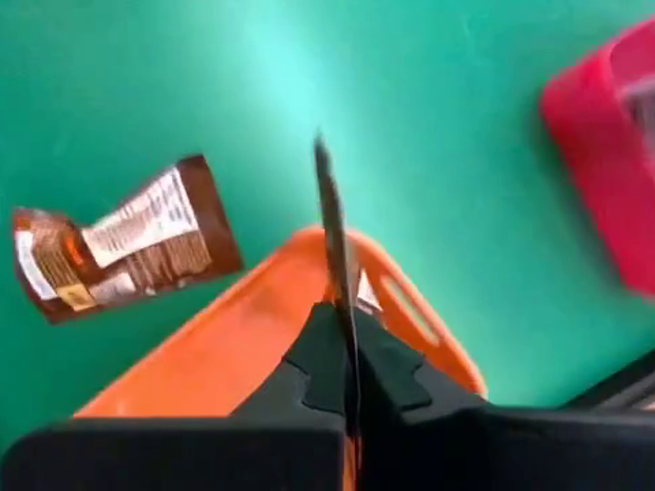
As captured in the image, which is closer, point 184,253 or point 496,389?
point 184,253

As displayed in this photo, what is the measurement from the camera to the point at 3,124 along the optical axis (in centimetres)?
25.5

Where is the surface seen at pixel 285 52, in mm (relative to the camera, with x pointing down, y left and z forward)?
(-124, 27, 282)

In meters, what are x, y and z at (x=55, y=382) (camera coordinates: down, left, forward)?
(0.088, 0.175, 0.271)

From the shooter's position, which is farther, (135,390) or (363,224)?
(363,224)

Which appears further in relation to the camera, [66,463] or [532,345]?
[532,345]

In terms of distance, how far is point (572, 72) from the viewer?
0.28 metres

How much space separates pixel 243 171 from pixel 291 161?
0.03 meters

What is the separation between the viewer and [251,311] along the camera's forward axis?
0.837ft

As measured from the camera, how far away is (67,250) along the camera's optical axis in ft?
0.78

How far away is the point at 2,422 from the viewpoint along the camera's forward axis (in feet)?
0.87

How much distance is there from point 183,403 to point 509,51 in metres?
0.31

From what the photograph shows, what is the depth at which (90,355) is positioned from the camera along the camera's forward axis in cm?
27.3

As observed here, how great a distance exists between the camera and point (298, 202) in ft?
0.95

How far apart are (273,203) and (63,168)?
0.13 meters

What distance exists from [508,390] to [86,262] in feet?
0.97

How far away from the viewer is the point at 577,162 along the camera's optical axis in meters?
0.30
